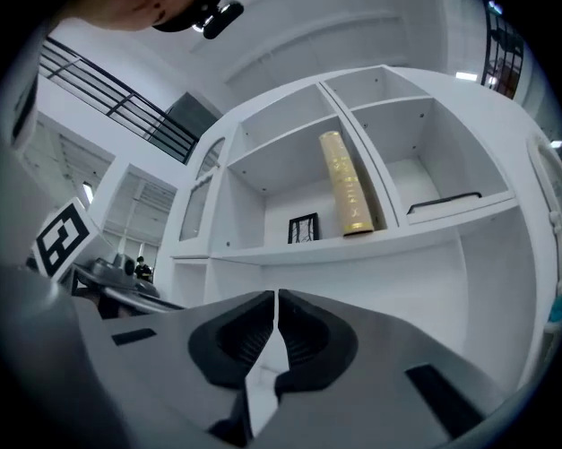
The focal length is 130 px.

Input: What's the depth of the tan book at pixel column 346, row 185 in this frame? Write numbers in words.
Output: Twenty centimetres.
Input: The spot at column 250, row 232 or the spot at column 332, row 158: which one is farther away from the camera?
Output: The spot at column 250, row 232.
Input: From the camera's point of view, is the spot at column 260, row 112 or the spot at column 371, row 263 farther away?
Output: The spot at column 260, row 112.
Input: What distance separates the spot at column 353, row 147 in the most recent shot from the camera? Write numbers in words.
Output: Twenty-five centimetres.
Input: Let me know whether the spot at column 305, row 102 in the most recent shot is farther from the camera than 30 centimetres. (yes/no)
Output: Yes.
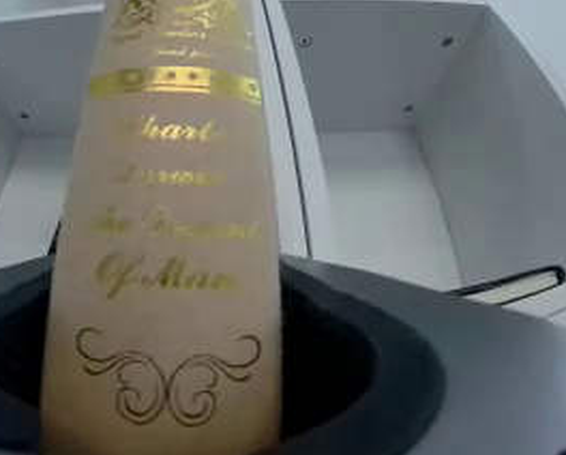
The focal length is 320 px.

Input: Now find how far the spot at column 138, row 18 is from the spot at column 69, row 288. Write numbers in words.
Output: Seven centimetres.
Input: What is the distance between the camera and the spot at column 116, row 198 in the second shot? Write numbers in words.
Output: Six centimetres.
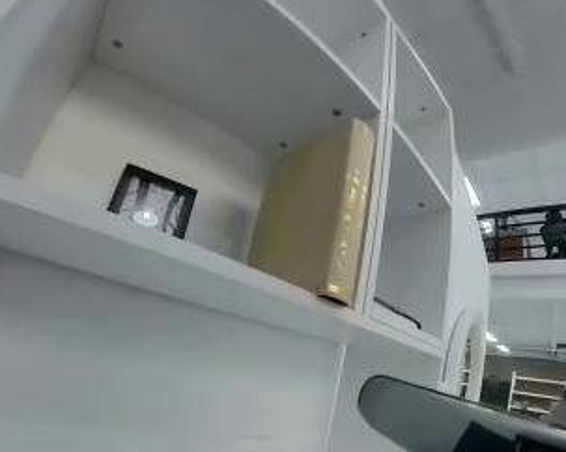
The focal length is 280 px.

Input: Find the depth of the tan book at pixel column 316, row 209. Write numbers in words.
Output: Thirty-three centimetres.
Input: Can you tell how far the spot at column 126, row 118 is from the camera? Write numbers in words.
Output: Forty-two centimetres.
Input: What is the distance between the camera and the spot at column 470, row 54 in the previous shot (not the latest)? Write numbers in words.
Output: Thirty-seven centimetres.
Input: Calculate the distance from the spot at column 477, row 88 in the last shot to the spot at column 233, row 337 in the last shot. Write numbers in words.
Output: Five hundred forty-two centimetres.
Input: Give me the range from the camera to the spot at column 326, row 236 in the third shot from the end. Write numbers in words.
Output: Forty-three centimetres.
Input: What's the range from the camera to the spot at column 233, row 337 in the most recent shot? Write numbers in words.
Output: Forty-five centimetres.
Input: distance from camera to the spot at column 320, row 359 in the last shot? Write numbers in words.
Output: Fifty-seven centimetres.
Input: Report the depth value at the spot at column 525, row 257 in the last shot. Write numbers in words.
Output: Three hundred thirty-three centimetres.
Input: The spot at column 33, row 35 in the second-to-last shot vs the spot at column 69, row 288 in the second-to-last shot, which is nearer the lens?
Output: The spot at column 69, row 288 in the second-to-last shot.
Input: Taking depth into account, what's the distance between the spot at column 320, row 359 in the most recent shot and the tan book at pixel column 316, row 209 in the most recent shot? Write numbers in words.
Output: Thirty-nine centimetres.
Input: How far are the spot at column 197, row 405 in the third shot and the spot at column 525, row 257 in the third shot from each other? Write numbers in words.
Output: Four hundred sixty-six centimetres.
